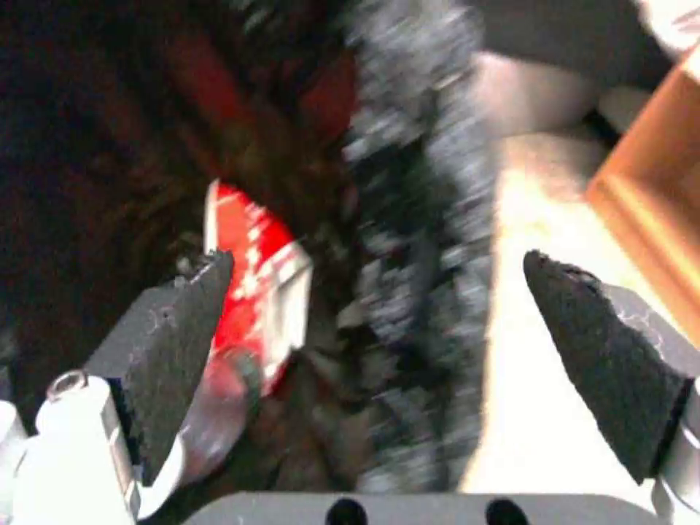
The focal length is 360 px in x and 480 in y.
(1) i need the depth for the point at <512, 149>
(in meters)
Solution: About 0.979 m.
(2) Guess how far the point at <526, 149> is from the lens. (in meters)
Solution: About 1.004 m.
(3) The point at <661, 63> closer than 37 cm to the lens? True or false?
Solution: False.
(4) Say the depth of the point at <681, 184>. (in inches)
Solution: About 38.2 in.
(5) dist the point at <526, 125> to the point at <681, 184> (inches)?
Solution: About 16.7 in.
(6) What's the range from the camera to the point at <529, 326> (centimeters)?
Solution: About 61.9 cm.
